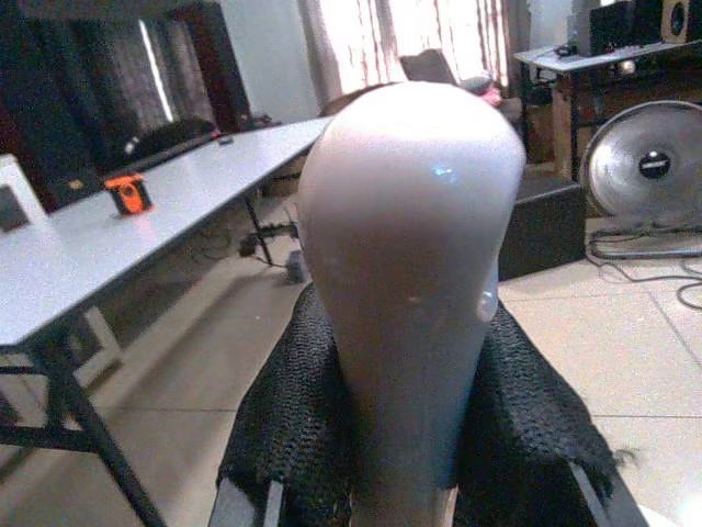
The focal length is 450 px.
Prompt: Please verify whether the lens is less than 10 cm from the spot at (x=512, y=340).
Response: Yes.

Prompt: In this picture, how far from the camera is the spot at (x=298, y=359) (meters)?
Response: About 0.065 m.

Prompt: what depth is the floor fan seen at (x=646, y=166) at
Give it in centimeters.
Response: Approximately 142.6 cm.

